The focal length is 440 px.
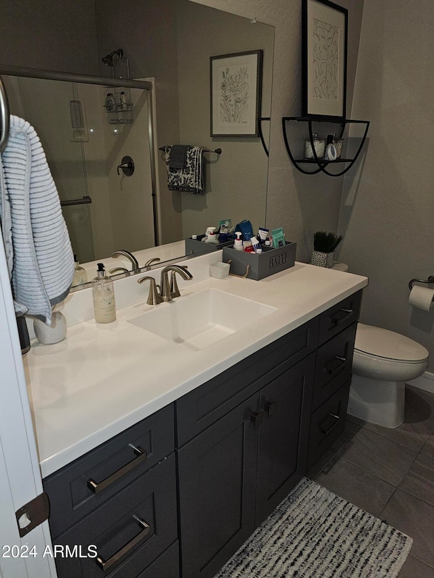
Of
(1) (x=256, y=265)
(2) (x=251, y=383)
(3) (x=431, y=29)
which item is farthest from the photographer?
(3) (x=431, y=29)

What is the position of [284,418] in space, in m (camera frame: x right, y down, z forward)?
(0.25, 0.47, 1.58)

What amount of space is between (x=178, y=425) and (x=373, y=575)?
3.35ft

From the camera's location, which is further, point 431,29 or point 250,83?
point 431,29

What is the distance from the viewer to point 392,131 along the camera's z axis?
2.46 metres

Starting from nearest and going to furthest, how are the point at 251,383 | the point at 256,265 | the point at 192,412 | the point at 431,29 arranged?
the point at 192,412 < the point at 251,383 < the point at 256,265 < the point at 431,29

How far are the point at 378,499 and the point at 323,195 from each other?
5.29ft

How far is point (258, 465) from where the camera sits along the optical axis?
1.51 meters

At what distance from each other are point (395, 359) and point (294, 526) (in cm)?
91

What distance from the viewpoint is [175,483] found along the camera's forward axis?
1.15m

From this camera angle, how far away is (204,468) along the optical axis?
1243mm

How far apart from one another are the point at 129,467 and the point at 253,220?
1348 millimetres

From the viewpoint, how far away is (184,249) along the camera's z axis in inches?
69.6

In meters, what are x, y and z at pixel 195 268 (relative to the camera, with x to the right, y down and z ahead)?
(-0.09, -0.08, 1.79)

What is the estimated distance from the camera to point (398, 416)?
2322 millimetres

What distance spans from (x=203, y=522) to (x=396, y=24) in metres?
2.53

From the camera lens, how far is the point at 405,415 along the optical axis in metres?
2.44

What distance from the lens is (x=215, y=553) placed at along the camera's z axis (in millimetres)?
1411

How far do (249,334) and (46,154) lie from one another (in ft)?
2.55

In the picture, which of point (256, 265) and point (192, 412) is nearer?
point (192, 412)

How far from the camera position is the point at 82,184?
4.29ft

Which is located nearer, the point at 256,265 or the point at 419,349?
the point at 256,265

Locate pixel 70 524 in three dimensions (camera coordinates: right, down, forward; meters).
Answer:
(-0.31, 0.49, 0.91)
